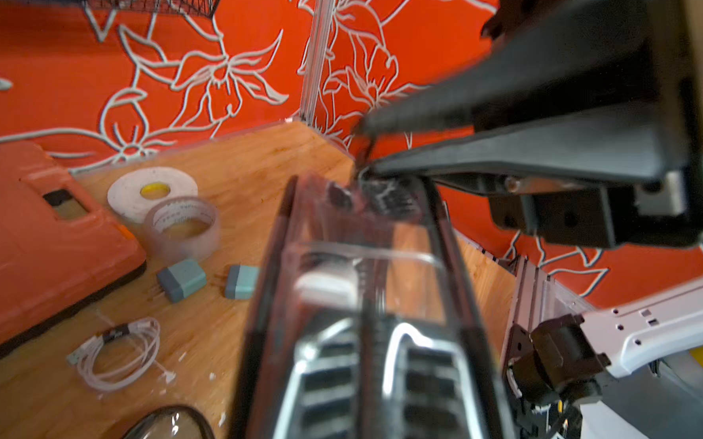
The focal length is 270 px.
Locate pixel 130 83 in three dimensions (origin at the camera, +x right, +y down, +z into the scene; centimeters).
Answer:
(-38.4, -22.4, 47.6)

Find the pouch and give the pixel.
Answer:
(351,239)

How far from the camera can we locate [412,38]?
594 millimetres

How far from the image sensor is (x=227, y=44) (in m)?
0.56

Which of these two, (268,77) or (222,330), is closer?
(222,330)

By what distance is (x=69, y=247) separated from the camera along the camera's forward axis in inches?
12.92

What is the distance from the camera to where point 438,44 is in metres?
0.57

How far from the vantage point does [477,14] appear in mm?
503

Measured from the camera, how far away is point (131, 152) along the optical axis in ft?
1.77

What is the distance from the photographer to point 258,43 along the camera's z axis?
0.61 metres

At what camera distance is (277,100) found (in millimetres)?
756

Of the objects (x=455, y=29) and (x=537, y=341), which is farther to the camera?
(x=455, y=29)

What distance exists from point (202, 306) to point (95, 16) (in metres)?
0.42

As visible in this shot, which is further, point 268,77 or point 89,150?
point 268,77

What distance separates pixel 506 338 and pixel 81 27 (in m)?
0.82

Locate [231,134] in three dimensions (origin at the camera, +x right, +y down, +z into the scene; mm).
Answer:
(-294, -199, 665)

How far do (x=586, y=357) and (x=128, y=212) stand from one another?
0.67 m

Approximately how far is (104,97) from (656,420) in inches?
42.57
